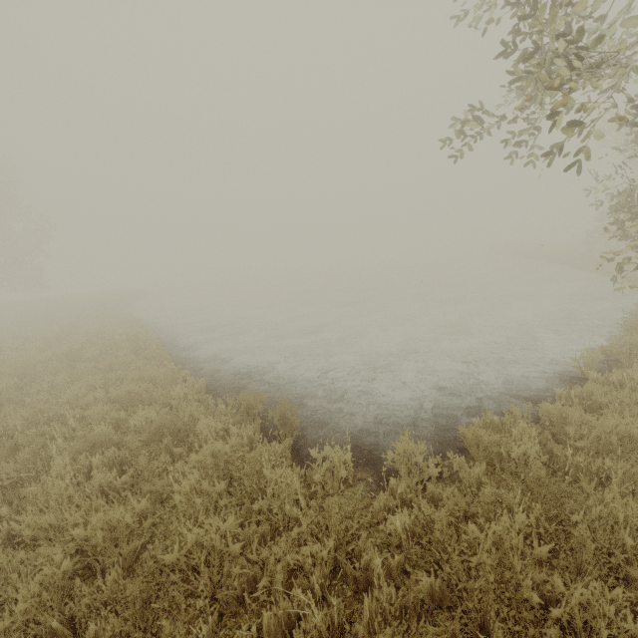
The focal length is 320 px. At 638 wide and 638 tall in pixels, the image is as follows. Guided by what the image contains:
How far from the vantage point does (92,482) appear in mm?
4129

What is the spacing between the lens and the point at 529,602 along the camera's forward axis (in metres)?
2.43

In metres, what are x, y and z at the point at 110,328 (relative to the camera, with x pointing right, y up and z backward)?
(-9.19, -0.42, -14.03)

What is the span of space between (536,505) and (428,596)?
4.48ft

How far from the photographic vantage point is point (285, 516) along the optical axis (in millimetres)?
3572

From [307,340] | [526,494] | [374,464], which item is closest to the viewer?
[526,494]

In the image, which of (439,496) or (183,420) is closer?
(439,496)

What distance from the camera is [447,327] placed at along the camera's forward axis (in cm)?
1186

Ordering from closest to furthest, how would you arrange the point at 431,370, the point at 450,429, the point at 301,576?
the point at 301,576, the point at 450,429, the point at 431,370

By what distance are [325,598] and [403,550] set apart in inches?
34.1

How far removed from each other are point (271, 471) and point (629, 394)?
5.51m

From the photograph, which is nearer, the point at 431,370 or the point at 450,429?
the point at 450,429

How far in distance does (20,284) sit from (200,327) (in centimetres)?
3045

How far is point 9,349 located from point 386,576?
15.8 meters

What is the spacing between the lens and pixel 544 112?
15.0 ft

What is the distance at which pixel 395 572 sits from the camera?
2902 millimetres

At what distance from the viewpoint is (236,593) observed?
9.08ft

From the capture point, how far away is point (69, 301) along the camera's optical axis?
29.1 metres

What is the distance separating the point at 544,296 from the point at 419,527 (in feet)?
52.6

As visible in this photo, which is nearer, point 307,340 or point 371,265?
point 307,340

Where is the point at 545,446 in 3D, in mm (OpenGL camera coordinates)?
(2958, -1658, -4160)

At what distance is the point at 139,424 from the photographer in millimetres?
5168
